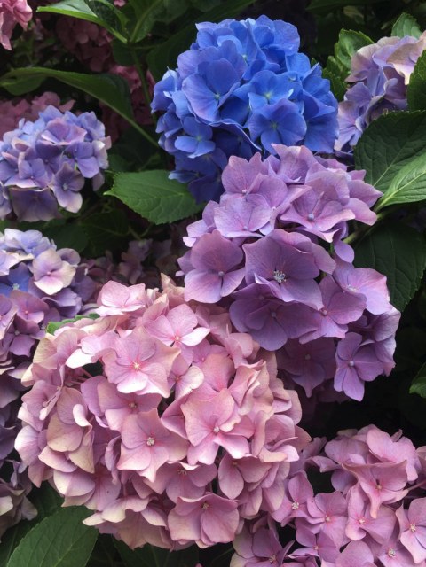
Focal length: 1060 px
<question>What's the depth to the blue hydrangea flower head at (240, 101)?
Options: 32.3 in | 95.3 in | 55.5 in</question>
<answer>32.3 in</answer>
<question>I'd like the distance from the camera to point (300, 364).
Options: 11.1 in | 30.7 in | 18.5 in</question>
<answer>30.7 in</answer>
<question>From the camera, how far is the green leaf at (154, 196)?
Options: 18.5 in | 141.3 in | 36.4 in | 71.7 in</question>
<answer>36.4 in</answer>
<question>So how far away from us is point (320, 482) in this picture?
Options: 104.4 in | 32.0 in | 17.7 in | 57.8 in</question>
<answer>32.0 in</answer>
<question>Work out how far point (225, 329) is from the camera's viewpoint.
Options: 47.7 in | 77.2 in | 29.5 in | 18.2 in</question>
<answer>29.5 in</answer>
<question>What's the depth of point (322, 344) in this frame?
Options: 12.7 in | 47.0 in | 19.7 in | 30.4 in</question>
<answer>30.4 in</answer>
